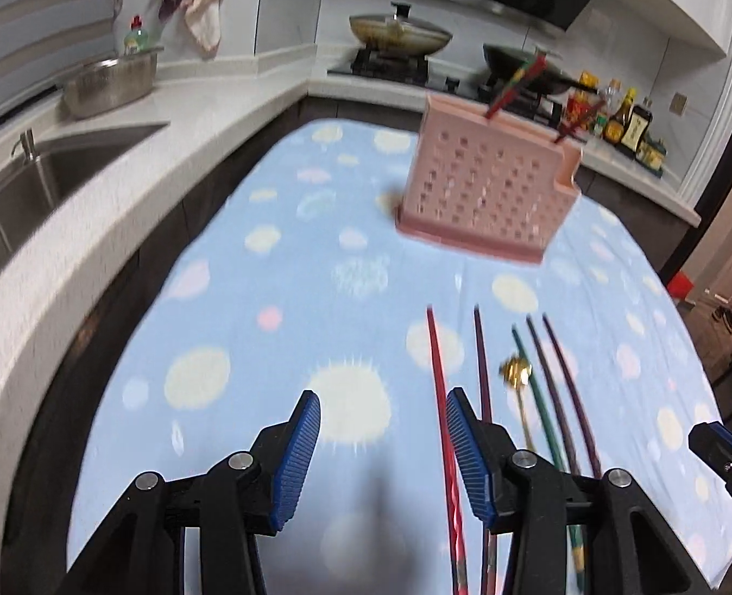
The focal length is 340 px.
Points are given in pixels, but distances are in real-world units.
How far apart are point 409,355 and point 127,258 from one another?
0.264 meters

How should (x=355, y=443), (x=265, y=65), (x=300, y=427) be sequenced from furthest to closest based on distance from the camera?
(x=265, y=65), (x=355, y=443), (x=300, y=427)

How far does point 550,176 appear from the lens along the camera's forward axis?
0.281 m

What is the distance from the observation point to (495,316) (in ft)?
0.962

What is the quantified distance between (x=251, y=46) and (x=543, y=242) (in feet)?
2.529

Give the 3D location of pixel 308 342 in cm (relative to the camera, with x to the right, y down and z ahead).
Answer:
(-4.2, 3.3, 24.3)

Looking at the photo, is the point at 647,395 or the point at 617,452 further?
the point at 647,395

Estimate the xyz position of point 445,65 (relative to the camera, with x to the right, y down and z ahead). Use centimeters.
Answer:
(29.2, -90.1, 104.0)

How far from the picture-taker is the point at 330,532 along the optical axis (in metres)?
0.156

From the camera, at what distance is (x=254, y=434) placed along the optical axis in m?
0.190

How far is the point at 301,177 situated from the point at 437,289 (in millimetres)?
234

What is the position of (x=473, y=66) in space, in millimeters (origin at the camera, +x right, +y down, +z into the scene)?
(406, -913, 1032)

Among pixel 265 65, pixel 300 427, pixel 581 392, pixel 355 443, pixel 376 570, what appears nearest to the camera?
pixel 300 427

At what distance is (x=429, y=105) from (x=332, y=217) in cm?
15.6

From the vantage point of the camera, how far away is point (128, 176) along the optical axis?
0.271m

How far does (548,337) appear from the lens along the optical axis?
0.933 feet

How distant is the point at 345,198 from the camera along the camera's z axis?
1.268ft

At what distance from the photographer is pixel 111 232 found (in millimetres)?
216

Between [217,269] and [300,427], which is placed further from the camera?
[217,269]

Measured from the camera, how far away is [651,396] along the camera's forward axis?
249 mm

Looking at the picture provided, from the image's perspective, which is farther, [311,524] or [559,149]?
[559,149]

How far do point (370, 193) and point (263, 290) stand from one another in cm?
20.5

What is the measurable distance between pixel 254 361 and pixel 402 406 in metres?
0.108
